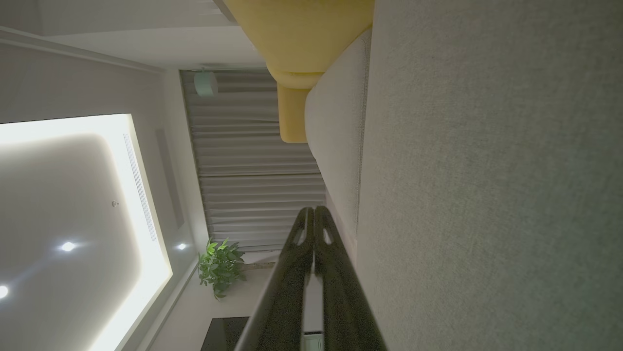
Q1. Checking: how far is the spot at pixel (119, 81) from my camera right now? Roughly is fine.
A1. 258 cm

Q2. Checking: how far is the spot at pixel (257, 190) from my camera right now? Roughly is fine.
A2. 401 cm

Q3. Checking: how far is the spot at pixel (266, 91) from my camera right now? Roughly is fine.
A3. 354 cm

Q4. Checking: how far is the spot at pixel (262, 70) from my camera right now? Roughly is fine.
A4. 344 cm

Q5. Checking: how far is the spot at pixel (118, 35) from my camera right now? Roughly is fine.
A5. 161 cm

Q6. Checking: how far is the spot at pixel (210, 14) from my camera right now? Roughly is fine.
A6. 151 cm

